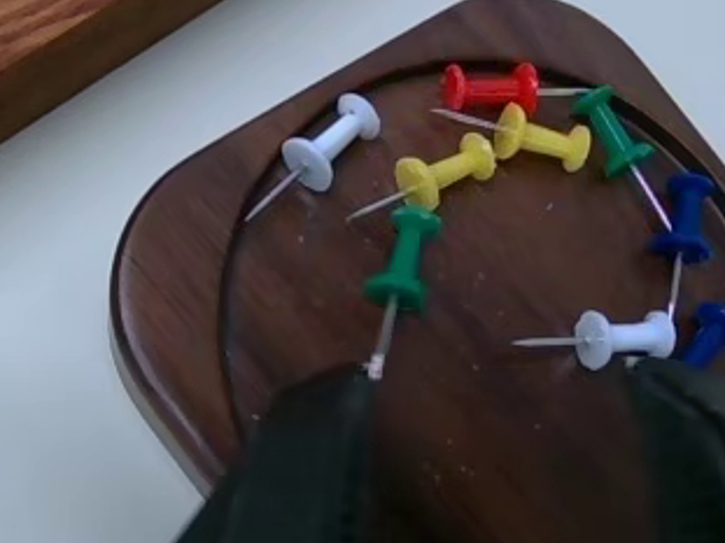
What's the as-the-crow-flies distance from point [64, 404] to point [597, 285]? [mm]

76 mm

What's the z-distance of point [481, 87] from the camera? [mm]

137 mm

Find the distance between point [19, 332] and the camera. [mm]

120 mm

